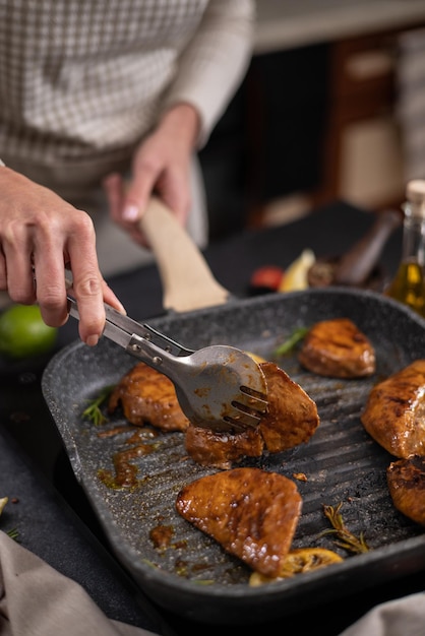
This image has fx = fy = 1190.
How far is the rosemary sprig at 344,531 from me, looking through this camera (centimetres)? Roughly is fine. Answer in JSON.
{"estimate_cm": 79}
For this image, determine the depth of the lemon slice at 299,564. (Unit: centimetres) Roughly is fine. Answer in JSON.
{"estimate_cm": 76}
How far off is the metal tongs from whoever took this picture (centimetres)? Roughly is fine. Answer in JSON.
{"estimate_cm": 84}
